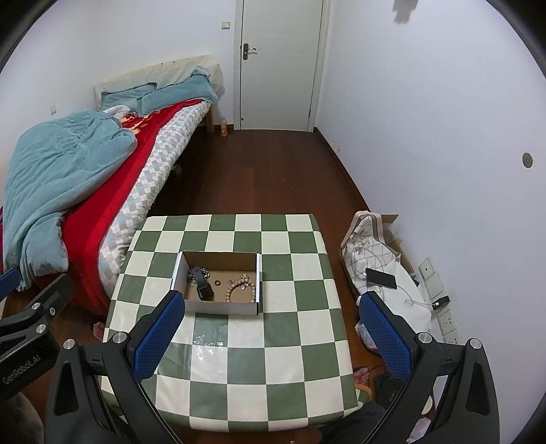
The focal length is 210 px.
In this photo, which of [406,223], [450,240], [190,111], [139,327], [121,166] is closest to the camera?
[139,327]

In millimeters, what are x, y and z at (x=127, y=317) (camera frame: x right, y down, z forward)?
(-332, 195, 371)

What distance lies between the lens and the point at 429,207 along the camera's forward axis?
0.697 metres

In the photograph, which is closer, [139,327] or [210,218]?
[139,327]

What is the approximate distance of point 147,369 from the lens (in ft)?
0.199

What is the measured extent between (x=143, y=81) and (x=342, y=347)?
8.360 feet

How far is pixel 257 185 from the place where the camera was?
4.699ft

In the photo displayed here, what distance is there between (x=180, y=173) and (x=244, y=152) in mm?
597

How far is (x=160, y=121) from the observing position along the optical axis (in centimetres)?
109.3

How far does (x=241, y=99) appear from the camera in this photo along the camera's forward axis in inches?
73.54

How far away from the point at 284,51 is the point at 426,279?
85.86 inches

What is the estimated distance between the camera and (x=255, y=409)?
28.1cm

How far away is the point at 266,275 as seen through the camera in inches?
19.01

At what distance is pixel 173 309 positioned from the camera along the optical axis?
0.304 ft

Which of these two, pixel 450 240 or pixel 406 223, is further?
pixel 406 223

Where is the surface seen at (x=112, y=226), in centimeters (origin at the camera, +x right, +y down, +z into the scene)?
(-49.0, -1.7, 51.3)

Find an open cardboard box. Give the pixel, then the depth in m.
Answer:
(218, 285), 0.455 m

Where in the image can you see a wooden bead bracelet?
(240, 292)

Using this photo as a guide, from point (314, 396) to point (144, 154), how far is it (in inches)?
41.40

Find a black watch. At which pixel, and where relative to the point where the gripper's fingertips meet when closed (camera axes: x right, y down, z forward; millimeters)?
(202, 283), offset (-143, 69, 279)
